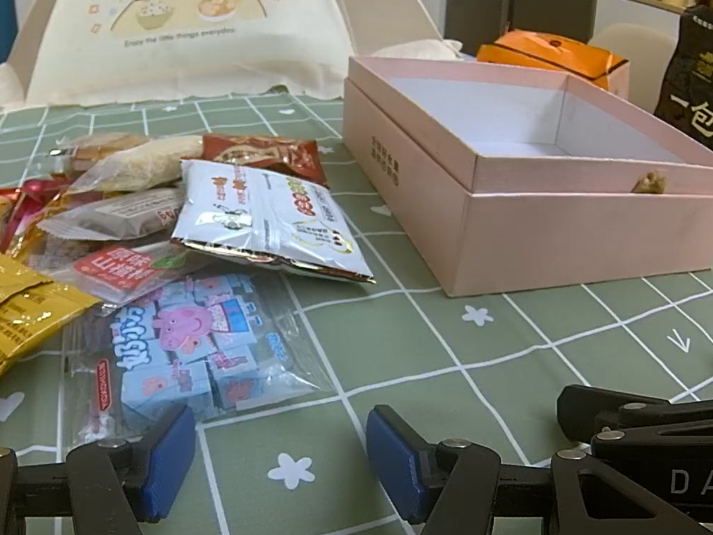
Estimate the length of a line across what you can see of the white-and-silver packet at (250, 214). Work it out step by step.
Real size: about 7.4 cm
Endpoints: (183, 202), (351, 233)
Size in the image = sqrt((351 - 183)^2 + (233 - 202)^2) = 171 px
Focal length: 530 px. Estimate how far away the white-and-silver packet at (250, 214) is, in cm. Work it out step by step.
Distance = focal length * real size / size in the image = 530 * 7.4 / 171 = 22.9 cm
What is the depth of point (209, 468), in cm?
15.1
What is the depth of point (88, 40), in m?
0.484
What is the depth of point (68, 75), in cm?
48.5
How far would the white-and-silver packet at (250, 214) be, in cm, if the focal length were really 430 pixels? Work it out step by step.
Distance = focal length * real size / size in the image = 430 * 7.4 / 171 = 18.6 cm
